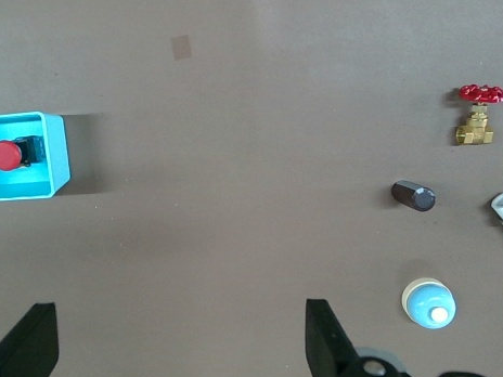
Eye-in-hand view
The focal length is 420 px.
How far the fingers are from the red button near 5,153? approximately 42.6 centimeters
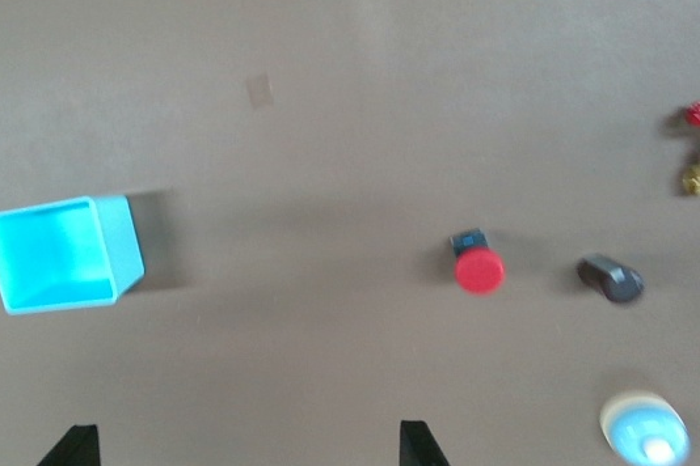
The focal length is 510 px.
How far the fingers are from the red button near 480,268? approximately 29.4 centimeters
